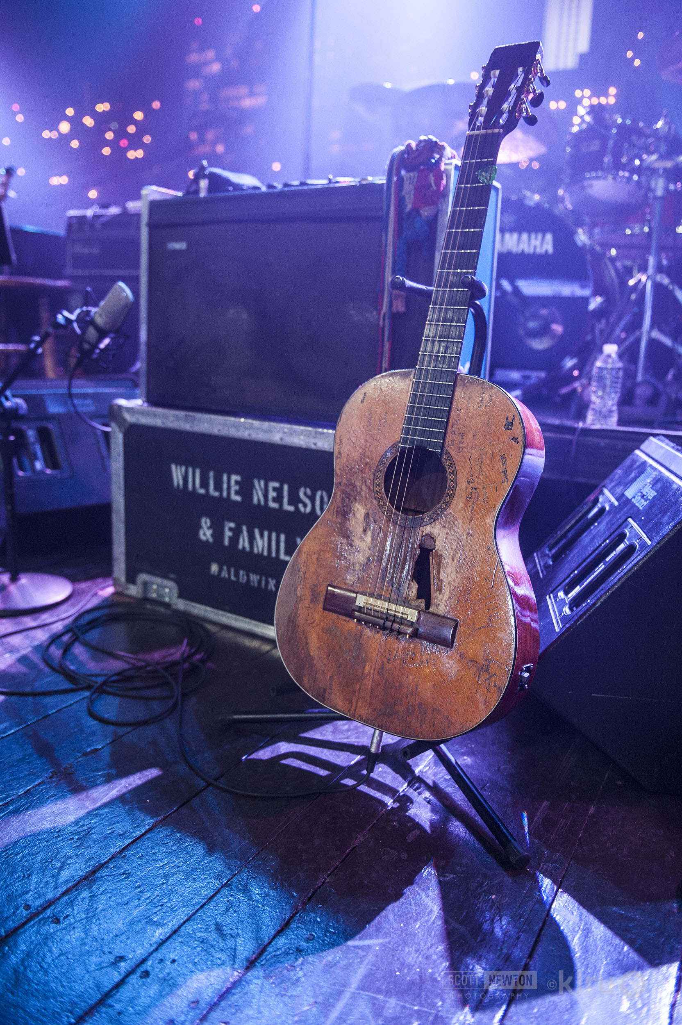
1. Let me know the depth of the worn acoustic guitar at column 429, row 503.
Around 110.9 centimeters.
2. What is the distance between the camera and the cymbal stand at column 651, row 267?
I'd say 241.5 centimeters.
3. what is distance of the black guitar stand at column 417, row 746 to the camera
That's 105.4 centimeters.
4. Guess the length of the worn acoustic guitar at column 429, row 503.
About 93.7 centimeters, I think.
